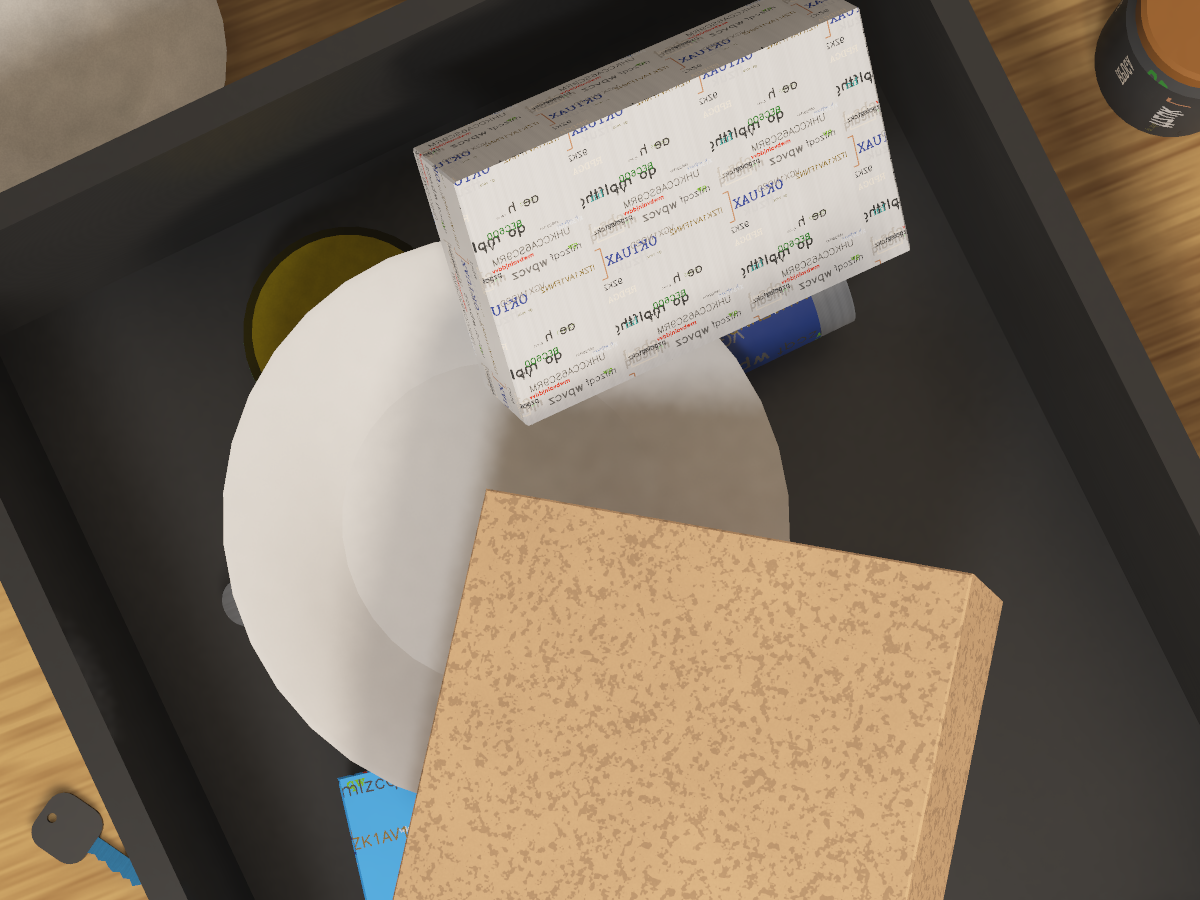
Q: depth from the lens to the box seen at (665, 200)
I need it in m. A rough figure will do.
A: 1.08 m or so.
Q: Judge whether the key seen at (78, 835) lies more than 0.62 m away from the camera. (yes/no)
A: Yes
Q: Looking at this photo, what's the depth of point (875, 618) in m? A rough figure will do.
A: Around 1.01 m.
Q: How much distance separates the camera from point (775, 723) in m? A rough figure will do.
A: Around 1.02 m.
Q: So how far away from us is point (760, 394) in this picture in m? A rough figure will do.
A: The camera is 1.23 m from point (760, 394).
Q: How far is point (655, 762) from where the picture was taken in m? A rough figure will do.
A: Its depth is about 1.03 m.
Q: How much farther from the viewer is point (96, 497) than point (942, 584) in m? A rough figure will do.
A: Roughly 0.22 m farther from the camera.
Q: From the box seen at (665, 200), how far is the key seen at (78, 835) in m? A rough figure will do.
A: That's roughly 0.37 m.
